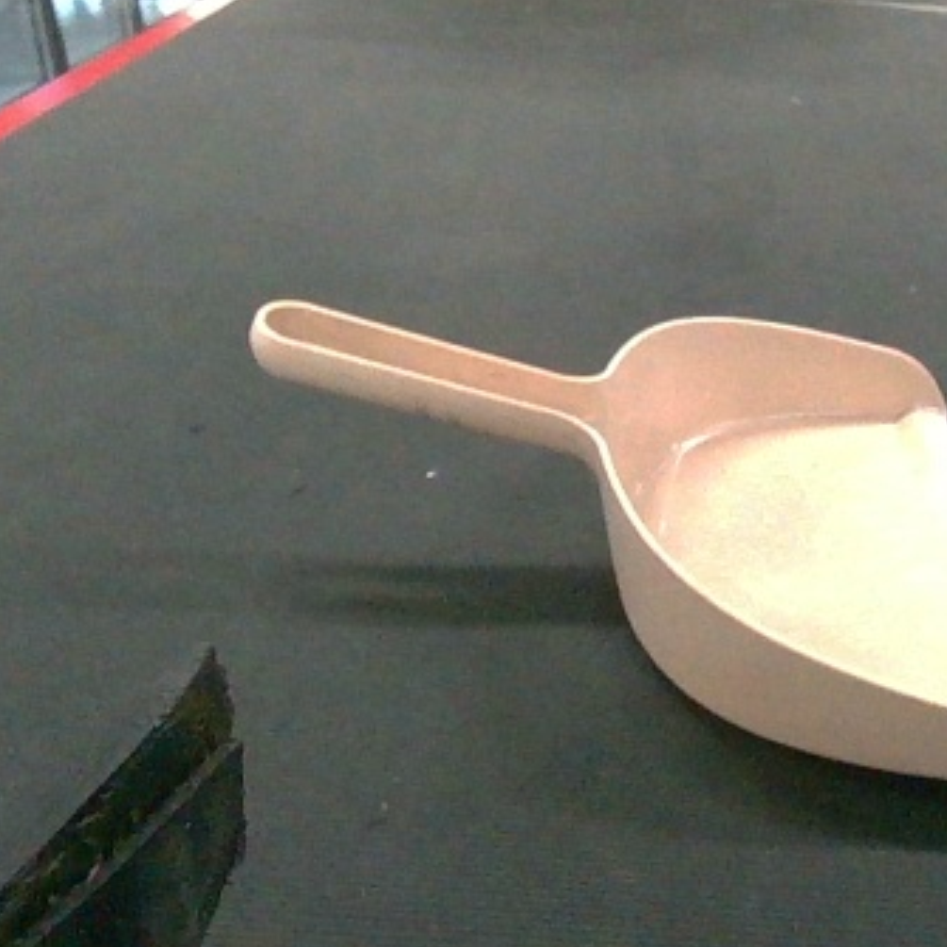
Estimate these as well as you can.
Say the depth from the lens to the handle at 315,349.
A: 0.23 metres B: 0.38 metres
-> B
